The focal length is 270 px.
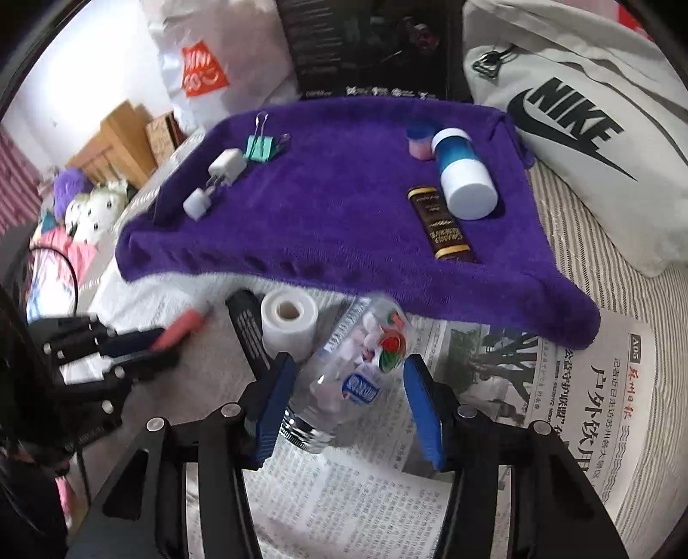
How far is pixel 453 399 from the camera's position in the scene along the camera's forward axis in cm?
8.1

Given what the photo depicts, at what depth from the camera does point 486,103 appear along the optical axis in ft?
0.685

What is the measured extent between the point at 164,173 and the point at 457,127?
0.411m

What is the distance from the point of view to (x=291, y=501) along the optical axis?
4.18 inches

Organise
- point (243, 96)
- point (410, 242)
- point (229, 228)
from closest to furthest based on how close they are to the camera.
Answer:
point (410, 242) → point (229, 228) → point (243, 96)

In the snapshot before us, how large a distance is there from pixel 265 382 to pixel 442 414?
63mm

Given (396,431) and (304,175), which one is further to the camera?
(304,175)

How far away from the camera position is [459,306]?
0.429 feet

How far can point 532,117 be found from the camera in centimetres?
16.0

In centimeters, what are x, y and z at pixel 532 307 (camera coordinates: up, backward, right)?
(-0.8, -11.3, 9.4)

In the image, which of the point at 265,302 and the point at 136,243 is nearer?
the point at 265,302

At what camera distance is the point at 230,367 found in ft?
0.493

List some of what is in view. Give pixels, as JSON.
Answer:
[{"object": "clear plastic bottle", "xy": [356, 357]}]

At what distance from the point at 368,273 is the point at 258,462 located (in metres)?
0.097

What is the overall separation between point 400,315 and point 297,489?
0.353 ft

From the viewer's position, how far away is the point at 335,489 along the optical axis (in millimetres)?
109

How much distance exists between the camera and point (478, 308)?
128 mm

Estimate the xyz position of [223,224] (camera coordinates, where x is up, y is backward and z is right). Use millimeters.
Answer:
(59, -205, -109)
